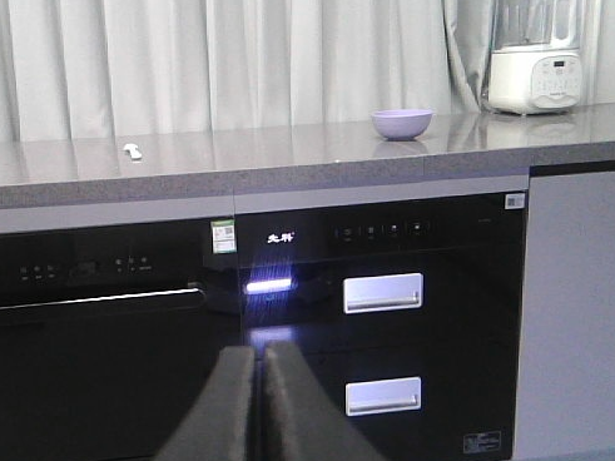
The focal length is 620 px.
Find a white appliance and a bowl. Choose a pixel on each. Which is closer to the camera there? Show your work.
White appliance: pixel (536, 67), depth ~ 159.1 cm
Bowl: pixel (397, 124), depth ~ 133.7 cm
Comparison: 133.7 < 159.1
Answer: bowl
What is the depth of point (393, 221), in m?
1.231
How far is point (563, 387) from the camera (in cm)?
137.6
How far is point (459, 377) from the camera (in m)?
1.347
